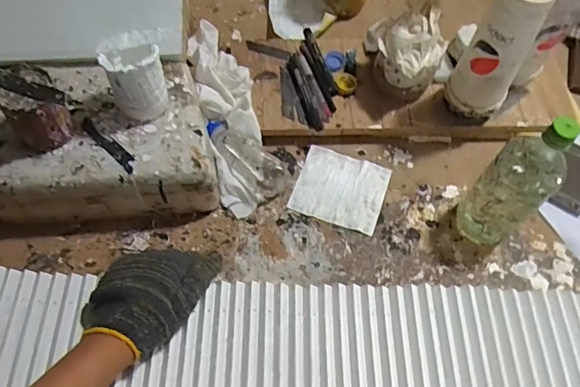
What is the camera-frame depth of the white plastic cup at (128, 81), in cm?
56.3
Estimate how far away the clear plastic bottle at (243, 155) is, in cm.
66.8
